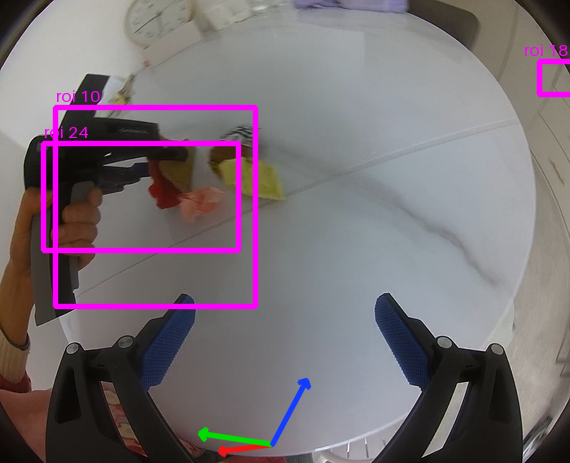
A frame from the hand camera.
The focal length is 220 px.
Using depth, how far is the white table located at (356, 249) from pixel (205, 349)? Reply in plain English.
Around 167 millimetres, point to point.
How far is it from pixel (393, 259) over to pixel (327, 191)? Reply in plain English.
My estimate is 83 millimetres.
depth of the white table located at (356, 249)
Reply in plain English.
Approximately 175 millimetres.
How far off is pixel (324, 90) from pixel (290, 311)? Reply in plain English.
That's roughly 260 millimetres.
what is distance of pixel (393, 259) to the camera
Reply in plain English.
About 165 millimetres from the camera.
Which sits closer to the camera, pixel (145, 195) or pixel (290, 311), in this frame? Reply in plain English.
That would be pixel (290, 311).
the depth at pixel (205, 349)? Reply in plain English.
Around 181 millimetres.
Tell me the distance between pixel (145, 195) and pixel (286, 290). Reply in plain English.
Estimated: 235 millimetres.
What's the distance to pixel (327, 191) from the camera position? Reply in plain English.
195 millimetres.
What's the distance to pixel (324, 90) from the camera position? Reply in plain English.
236 millimetres.
